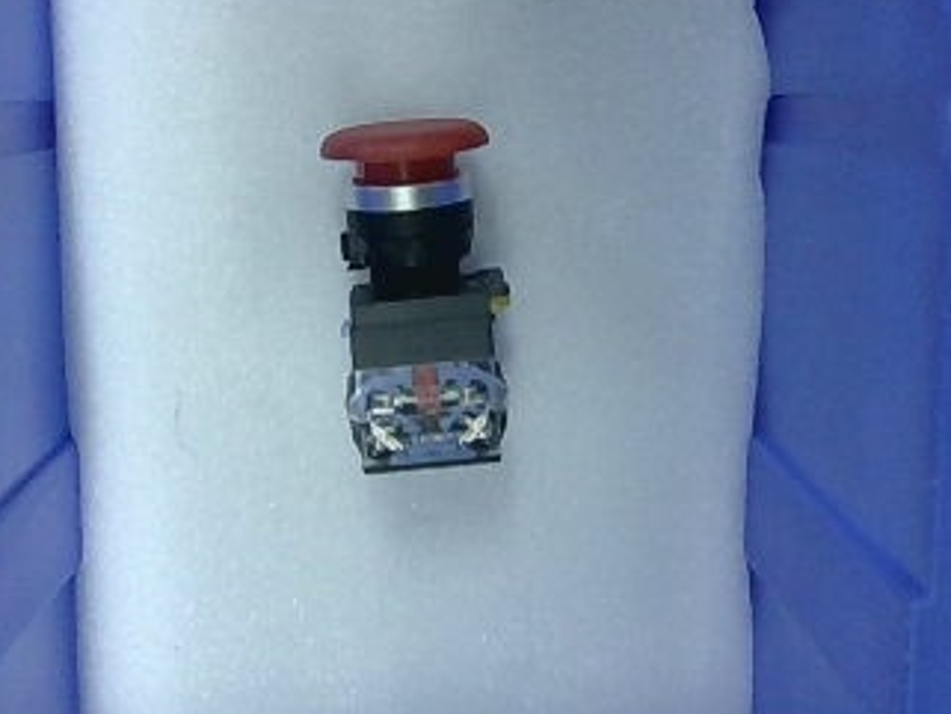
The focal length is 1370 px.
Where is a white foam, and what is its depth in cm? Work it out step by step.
Location: (451, 676)
Edges: (73, 386), (754, 379)
Apparent size = √((754 − 73)² + (386 − 379)²) = 681 px
Actual size ≈ 16.9 cm
Depth = focal length × actual size ÷ apparent size = 1370 × 16.9 ÷ 681 = 34.0 cm
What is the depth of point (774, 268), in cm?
32.6
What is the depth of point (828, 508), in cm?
28.4
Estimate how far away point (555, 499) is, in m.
0.344
